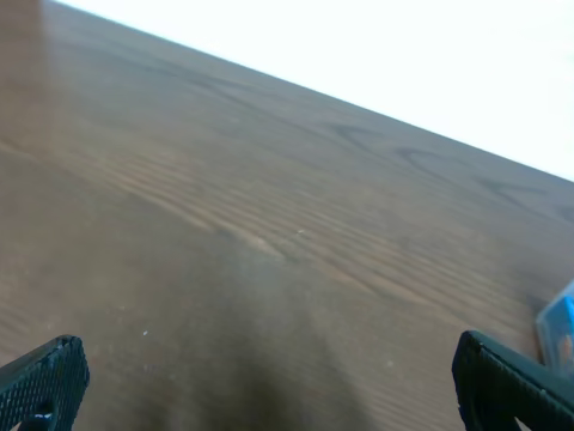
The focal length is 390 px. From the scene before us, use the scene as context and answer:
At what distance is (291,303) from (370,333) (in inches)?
2.29

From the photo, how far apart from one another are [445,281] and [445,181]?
0.174m

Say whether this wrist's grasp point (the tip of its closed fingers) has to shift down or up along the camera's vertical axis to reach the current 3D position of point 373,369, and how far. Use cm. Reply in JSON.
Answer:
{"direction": "down", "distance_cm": 6.5}

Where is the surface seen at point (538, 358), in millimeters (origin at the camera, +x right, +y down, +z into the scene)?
(187, 107, 299)

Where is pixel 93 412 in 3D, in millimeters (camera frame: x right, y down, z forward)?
(-97, 99, 188)

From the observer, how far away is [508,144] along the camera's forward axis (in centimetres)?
55.6

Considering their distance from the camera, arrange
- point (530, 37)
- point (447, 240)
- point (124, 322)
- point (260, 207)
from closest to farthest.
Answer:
point (124, 322) → point (260, 207) → point (447, 240) → point (530, 37)

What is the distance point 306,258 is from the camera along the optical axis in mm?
312

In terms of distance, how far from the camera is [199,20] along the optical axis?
55.0 centimetres

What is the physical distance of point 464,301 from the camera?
0.324 meters

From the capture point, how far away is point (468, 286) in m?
0.339

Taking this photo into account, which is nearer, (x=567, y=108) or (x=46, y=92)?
(x=46, y=92)

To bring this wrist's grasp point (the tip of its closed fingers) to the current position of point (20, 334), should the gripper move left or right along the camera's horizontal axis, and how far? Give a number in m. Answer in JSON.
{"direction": "left", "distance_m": 0.141}

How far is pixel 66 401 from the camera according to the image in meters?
0.086

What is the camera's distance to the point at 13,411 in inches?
2.75

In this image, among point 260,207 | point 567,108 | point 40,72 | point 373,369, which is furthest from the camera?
point 567,108

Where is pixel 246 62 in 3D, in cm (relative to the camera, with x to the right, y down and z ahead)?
(-6.0, -22.6, 57.3)

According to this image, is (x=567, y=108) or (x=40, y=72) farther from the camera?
(x=567, y=108)

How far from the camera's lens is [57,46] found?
0.479 m

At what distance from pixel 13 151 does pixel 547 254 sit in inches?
20.21

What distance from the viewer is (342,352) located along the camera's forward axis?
256 millimetres

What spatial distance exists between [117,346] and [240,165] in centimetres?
21.5

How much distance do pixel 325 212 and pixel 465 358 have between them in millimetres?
278

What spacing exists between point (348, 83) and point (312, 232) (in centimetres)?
30.5

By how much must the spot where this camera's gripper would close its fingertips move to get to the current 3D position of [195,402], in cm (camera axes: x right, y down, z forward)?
(-4.2, 6.7, 11.1)

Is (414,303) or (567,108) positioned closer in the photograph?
(414,303)

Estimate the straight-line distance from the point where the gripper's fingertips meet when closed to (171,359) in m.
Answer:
0.147
